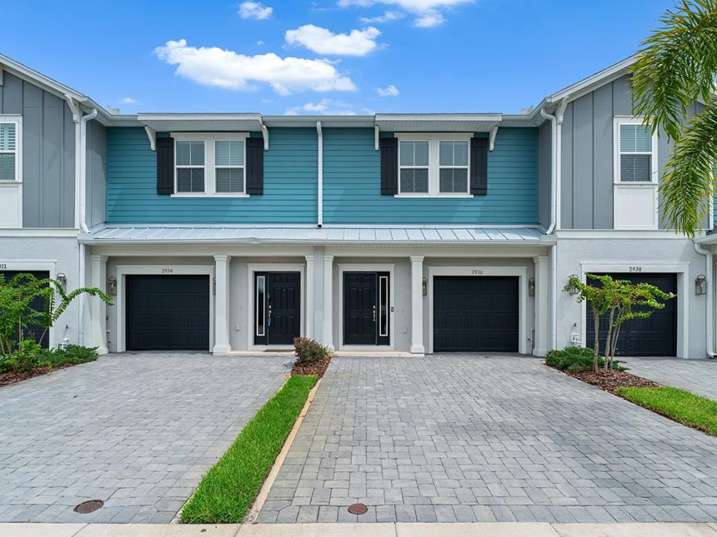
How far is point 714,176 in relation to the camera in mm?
6112

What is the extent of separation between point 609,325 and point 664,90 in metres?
6.17

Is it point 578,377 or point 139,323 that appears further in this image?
point 139,323

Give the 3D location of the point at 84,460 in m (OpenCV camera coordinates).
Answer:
(-2.92, 2.05, 5.02)

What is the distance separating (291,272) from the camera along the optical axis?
40.7 feet

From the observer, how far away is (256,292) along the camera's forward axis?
40.8ft

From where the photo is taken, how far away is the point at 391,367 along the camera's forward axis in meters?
10.4

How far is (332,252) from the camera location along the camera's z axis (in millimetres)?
11954

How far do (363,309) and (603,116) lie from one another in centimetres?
778

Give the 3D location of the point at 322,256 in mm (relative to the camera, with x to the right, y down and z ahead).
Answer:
(-924, -300, 11919)

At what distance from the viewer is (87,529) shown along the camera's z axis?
364cm

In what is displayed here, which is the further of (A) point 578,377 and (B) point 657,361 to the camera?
(B) point 657,361

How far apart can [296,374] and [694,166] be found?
753 cm

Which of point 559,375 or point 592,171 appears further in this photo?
point 592,171

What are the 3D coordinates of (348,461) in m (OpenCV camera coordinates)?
(-0.11, 2.05, 4.95)

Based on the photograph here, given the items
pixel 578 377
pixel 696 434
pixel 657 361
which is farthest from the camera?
pixel 657 361

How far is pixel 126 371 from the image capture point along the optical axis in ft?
32.3

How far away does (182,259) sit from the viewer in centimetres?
1237

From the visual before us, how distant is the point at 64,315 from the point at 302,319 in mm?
5841

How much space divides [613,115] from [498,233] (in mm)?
4042

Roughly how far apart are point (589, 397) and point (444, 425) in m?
3.09

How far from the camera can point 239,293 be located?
40.7 feet

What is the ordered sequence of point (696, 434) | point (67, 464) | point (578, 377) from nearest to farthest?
point (67, 464) < point (696, 434) < point (578, 377)
